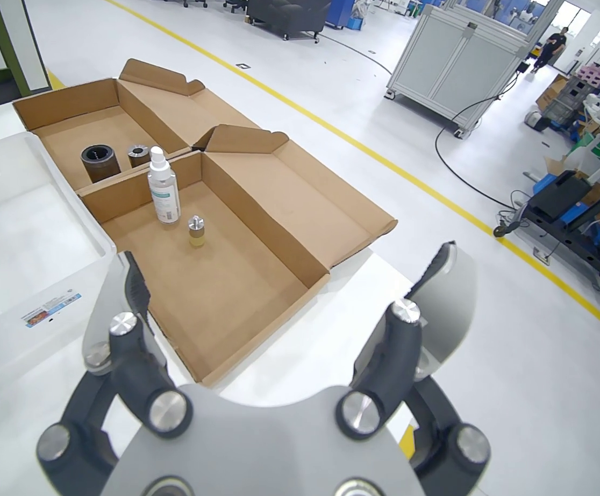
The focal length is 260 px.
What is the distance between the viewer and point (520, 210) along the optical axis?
1765 mm

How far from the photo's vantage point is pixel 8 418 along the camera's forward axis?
0.241 m

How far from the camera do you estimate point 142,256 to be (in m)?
0.385

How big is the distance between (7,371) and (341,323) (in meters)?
0.448

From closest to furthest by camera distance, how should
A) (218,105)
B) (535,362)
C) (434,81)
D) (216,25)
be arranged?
(218,105), (535,362), (434,81), (216,25)

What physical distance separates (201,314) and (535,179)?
324.8 cm

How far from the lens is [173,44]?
2255mm

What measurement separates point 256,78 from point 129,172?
2323mm

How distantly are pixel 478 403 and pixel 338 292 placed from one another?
1009 mm

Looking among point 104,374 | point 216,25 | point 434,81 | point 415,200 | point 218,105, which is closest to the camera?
point 104,374

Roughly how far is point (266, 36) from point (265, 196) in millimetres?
3794

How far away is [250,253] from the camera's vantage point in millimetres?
442

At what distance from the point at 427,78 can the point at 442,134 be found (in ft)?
1.915

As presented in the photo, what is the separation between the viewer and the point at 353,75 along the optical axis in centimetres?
299.3

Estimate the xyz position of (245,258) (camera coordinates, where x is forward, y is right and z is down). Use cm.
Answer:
(43.4, -9.5, 1.8)

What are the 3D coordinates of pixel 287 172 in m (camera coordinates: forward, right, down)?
(0.576, -0.032, -0.171)

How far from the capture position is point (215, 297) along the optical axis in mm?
382

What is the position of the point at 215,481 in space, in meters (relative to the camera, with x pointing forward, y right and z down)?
(0.048, -0.016, 0.045)

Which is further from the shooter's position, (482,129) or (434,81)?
(482,129)

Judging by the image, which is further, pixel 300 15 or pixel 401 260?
pixel 300 15

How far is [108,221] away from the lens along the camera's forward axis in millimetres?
400

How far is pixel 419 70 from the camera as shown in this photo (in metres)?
2.502

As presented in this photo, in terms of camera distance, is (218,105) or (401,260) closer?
(218,105)
